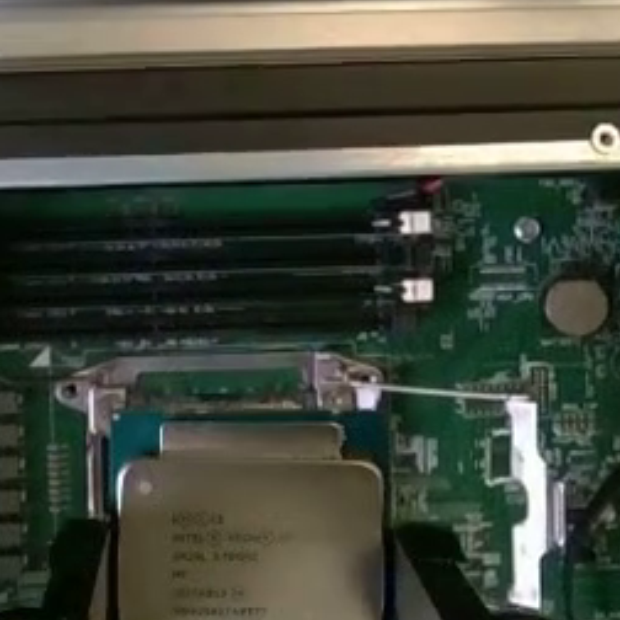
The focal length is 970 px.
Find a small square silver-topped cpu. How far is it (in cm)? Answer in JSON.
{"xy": [252, 579], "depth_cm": 13.9}
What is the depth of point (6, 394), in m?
0.30
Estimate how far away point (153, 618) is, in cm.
13.9
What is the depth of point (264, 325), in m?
0.31
